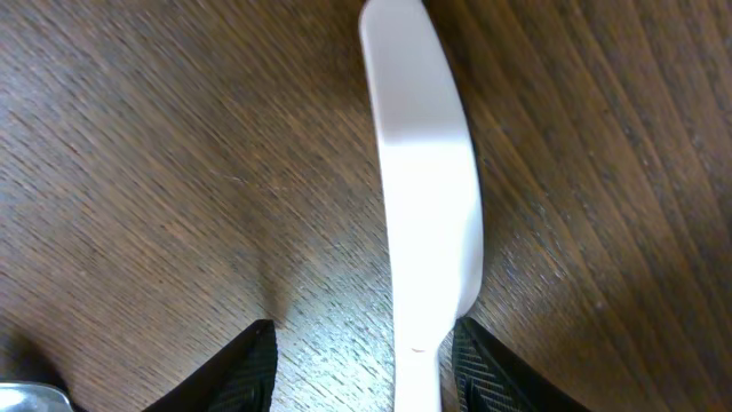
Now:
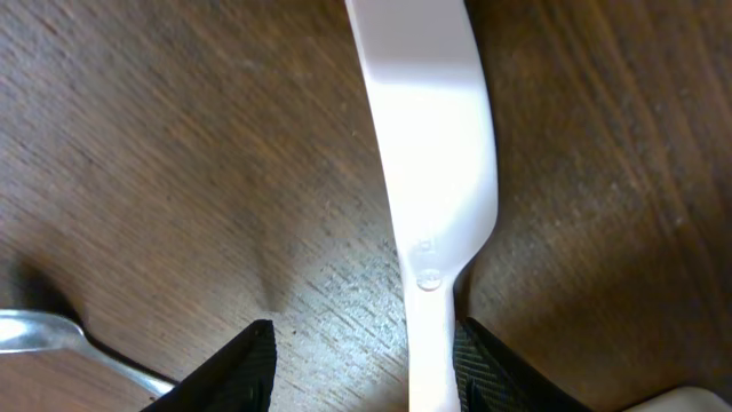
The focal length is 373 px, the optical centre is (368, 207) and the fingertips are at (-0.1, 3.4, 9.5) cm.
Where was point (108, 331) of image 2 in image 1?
[92, 398]
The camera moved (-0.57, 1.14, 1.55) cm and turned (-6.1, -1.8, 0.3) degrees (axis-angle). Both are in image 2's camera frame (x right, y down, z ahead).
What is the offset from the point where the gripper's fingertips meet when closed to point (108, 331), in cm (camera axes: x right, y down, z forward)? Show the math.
Same point in image 1: (92, 398)
Lens distortion: small, but the parallax is too slight for a reliable depth
Depth ≈ 10.8 cm
Right of the camera = (x - centre x) · depth / focal length = (108 - 368) · 10.8 / 373 = -7.5 cm
Down from the camera = (y - centre y) · depth / focal length = (331 - 207) · 10.8 / 373 = 3.6 cm
From the fingertips = (right, down, depth) - fingertips = (-7.5, 3.6, 10.8) - (-0.1, 3.4, 9.5) = (-7.4, 0.2, 1.3) cm
Between the fingers? no
